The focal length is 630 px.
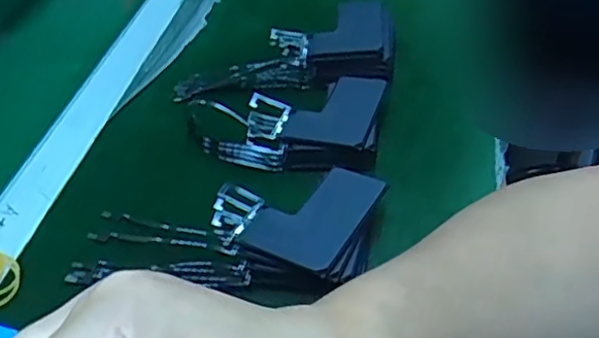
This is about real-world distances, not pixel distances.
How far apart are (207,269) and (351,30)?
0.23 m

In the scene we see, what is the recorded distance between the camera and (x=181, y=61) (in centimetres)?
54.2

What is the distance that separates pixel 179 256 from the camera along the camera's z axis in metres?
0.36

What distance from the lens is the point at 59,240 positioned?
1.341ft

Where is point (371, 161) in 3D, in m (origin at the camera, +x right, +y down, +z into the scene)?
(0.048, -0.005, 0.417)

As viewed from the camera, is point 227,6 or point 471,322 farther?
point 227,6

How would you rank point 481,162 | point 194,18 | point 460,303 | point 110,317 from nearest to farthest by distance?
point 110,317 → point 460,303 → point 481,162 → point 194,18

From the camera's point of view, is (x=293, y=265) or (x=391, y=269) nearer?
(x=391, y=269)

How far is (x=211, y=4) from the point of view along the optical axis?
0.63 m

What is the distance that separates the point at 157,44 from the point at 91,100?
0.09 m

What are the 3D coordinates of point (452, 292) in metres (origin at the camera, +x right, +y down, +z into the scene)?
(0.057, 0.046, 0.236)

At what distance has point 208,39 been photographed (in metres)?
0.56

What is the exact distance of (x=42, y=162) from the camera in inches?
18.55

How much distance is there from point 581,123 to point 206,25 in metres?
0.52

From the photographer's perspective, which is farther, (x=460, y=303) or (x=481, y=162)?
(x=481, y=162)

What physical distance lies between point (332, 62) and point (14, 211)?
0.823ft

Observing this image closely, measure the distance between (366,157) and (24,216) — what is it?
23.2cm

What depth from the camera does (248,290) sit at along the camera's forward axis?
35.9cm

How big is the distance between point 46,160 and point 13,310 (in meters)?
0.14

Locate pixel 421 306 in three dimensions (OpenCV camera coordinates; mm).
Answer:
(43, 49, 224)

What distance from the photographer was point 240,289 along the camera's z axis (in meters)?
0.36

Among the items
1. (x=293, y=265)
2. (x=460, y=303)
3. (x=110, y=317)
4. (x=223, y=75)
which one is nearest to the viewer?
(x=110, y=317)

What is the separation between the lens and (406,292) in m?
0.23
